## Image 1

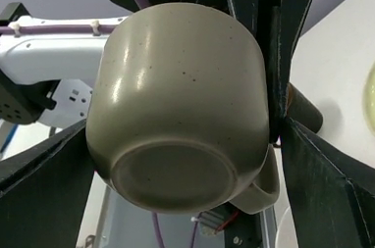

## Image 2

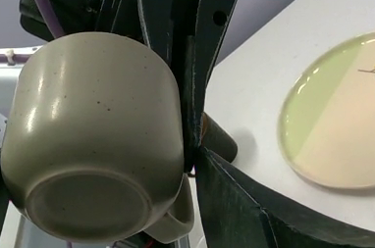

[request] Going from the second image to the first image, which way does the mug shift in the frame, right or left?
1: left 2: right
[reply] 2
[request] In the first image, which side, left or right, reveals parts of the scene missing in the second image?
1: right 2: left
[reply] 2
